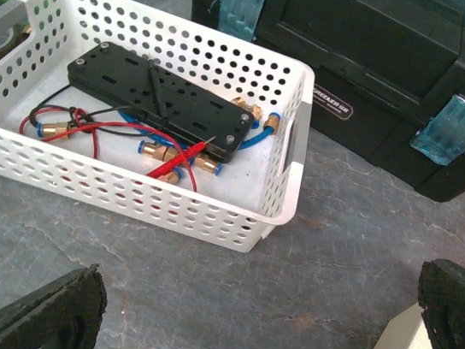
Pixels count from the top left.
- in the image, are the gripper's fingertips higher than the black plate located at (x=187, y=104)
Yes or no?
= no
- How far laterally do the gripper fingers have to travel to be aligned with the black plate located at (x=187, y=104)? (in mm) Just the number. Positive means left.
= +68
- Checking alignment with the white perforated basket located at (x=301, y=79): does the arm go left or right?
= right
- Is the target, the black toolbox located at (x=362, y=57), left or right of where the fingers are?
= right
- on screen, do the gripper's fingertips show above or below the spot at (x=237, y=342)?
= above
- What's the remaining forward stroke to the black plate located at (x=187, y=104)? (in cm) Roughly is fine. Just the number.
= 29
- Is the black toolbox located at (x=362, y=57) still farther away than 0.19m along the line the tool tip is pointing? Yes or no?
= yes
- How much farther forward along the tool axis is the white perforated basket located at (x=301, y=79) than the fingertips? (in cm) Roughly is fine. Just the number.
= 31
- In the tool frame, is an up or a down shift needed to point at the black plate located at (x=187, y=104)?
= down
